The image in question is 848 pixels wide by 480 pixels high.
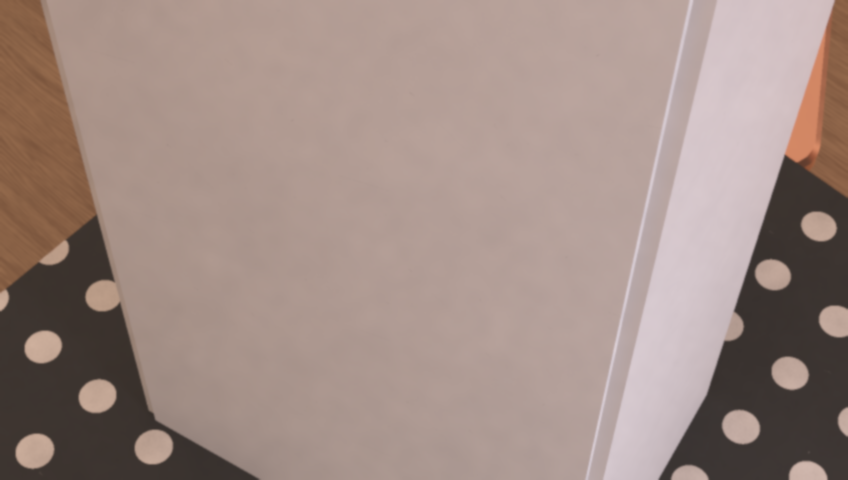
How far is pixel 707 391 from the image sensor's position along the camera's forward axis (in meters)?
1.173

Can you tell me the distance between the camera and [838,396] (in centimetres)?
117.3

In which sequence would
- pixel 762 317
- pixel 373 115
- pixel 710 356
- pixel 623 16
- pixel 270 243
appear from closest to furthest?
pixel 623 16
pixel 373 115
pixel 270 243
pixel 710 356
pixel 762 317

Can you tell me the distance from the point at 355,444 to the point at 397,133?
1.066ft

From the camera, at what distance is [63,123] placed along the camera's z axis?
2305 mm

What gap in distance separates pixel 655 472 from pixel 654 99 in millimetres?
529

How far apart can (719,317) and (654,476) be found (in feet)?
0.454

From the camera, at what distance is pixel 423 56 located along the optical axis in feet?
2.195

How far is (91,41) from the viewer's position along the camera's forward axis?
0.803 metres

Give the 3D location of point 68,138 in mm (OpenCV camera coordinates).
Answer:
(-462, -132, 2292)

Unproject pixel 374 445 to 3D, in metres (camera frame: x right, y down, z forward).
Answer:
(-0.028, 0.115, 0.989)

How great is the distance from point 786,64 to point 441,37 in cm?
19.9

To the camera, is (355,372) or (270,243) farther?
(355,372)

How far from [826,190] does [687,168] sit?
625mm

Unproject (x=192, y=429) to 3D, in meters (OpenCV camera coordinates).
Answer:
(-0.149, 0.122, 1.132)

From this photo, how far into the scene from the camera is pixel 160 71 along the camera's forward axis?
790 millimetres

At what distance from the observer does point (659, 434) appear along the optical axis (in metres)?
1.018

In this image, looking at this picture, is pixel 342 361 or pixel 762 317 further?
pixel 762 317

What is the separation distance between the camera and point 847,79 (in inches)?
92.91

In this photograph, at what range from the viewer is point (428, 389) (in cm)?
89.4

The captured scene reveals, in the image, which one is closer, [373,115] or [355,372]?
[373,115]

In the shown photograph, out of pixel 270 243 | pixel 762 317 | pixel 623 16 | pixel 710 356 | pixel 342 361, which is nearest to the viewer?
pixel 623 16

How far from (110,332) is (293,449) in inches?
7.72
